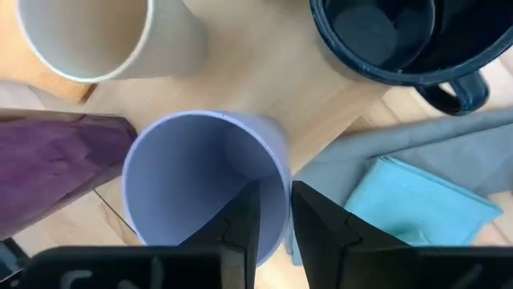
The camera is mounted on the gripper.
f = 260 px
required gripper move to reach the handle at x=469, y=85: Right 10.3cm, up 3.8cm, forward 4.4cm.
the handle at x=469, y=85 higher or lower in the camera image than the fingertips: Higher.
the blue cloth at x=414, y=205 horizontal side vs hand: Right.
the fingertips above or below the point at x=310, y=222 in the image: Above.
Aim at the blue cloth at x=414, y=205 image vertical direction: Down.
